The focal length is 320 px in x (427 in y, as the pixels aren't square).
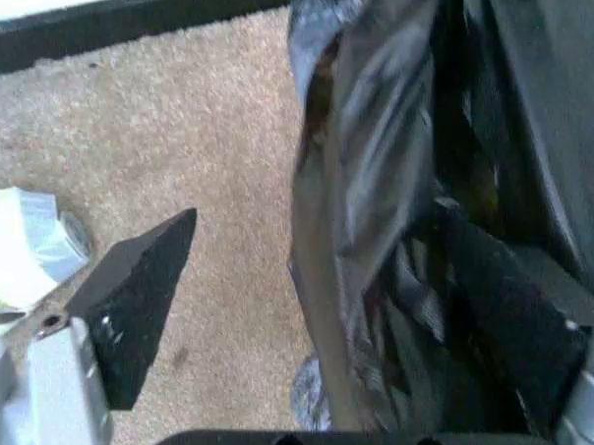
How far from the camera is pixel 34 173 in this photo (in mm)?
363

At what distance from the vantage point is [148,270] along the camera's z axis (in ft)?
0.308

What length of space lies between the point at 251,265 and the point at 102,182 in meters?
0.192

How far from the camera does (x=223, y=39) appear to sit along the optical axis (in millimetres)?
426

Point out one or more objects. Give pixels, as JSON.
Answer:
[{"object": "garbage bag", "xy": [374, 181]}]

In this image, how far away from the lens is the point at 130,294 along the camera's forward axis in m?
0.084

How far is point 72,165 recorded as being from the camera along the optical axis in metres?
0.370

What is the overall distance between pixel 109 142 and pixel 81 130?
0.118 ft

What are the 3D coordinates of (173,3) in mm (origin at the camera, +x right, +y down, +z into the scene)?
(-153, -204, 389)

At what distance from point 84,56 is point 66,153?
10.0cm

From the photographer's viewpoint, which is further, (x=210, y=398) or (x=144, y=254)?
(x=210, y=398)

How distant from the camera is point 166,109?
39.9 centimetres

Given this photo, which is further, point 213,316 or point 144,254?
point 213,316

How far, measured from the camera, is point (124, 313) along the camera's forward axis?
82 millimetres

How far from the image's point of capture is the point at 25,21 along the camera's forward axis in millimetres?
346

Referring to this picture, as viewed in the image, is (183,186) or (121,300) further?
(183,186)

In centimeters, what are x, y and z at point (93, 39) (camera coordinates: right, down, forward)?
(-25.3, -17.1, 38.7)

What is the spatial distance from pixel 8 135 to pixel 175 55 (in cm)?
20.6
